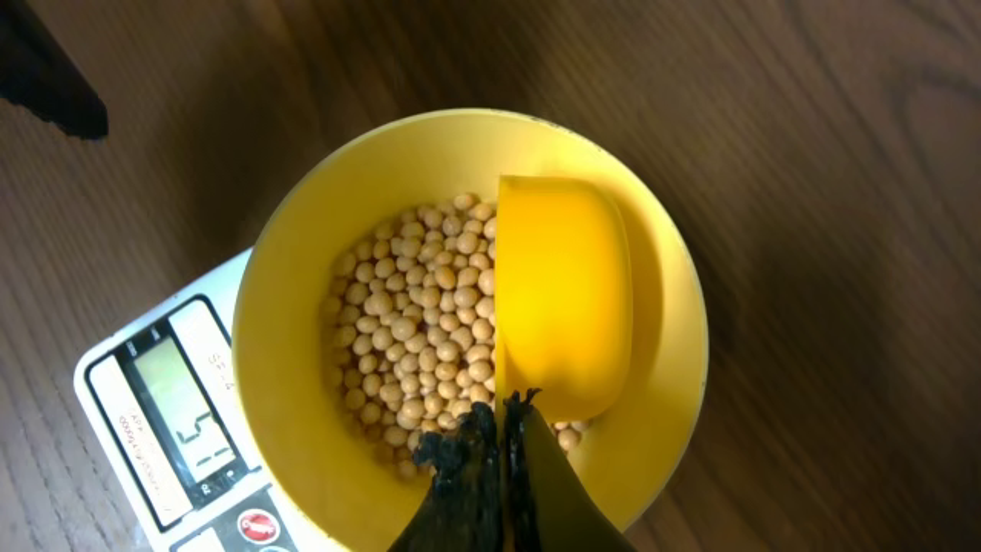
The breadth of the scoop at (563, 299) is about 33 mm.
The distance from the camera to the bowl at (437, 154) is 144 mm.
The longest side of the scoop at (563, 299) is approximately 61 mm.
Seen from the camera, of the scale at (155, 381) and the scoop at (563, 299) the further one is the scale.
